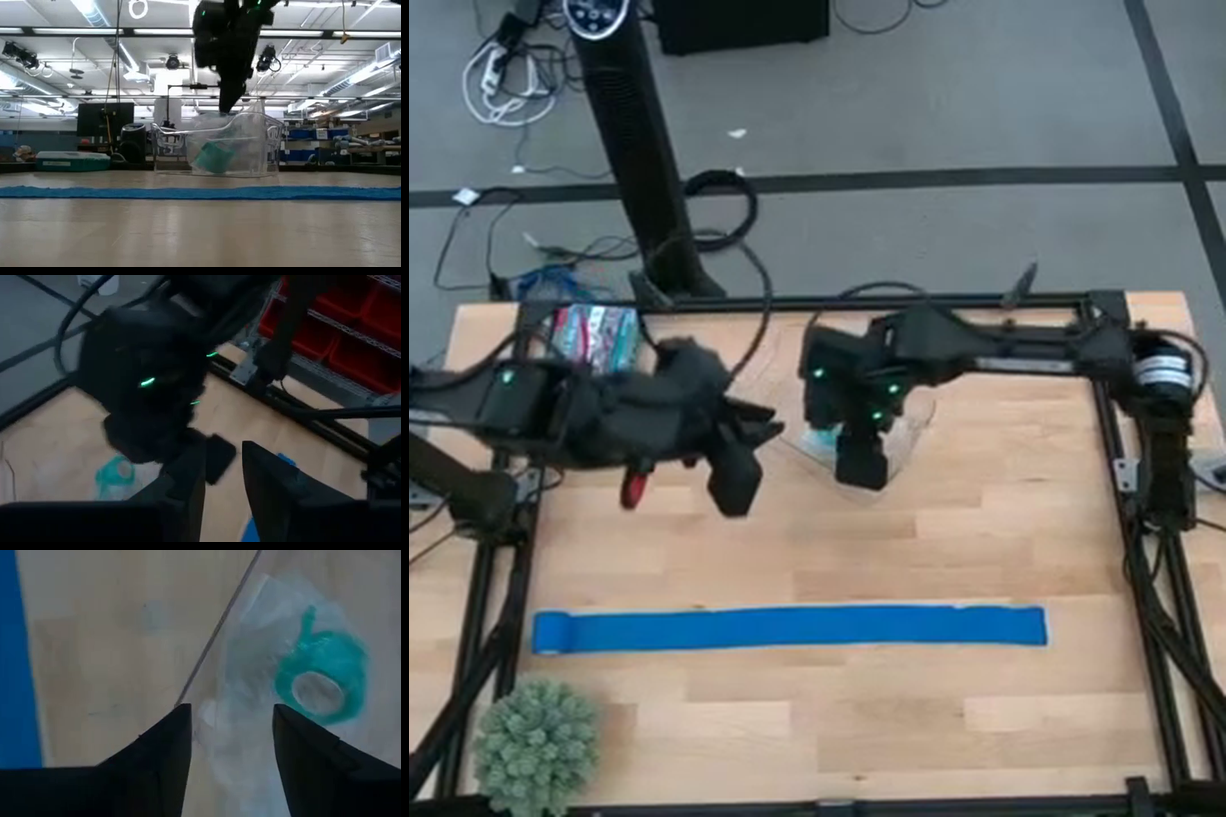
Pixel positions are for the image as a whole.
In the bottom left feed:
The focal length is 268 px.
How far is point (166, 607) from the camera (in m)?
0.238
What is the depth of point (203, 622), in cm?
23.5
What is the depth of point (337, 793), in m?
0.059
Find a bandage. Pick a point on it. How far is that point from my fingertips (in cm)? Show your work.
Where the fingertips would meet: at (228, 714), depth ≈ 10.9 cm
Bandage: at (322, 676), depth ≈ 22.1 cm
Ahead = object depth − fingertip depth = 22.1 − 10.9 = 11.2 cm
Right of the fingertips ≈ 8.9 cm
Down from the fingertips ≈ -1.2 cm
Total distance = √(ahead² + right² + down²) = √(11.2² + 8.9² + (-1.2)²) = 14.4 cm
